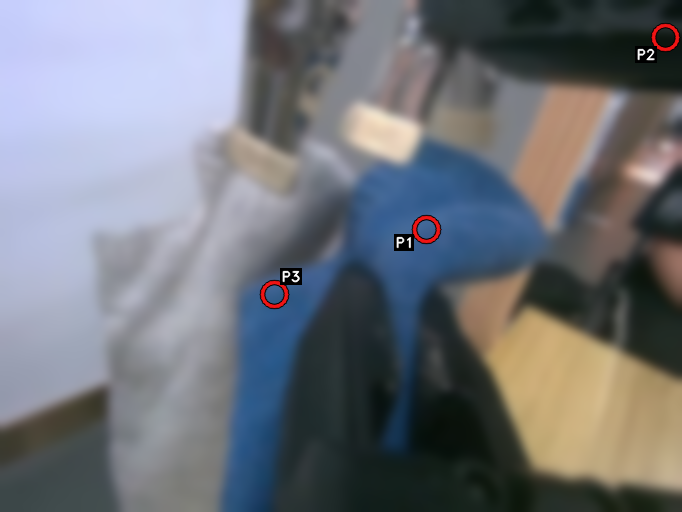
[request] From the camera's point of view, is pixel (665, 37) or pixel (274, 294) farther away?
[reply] pixel (274, 294)
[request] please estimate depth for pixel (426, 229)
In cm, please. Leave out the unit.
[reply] 8.2
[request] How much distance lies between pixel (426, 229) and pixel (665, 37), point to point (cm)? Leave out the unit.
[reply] 4.9
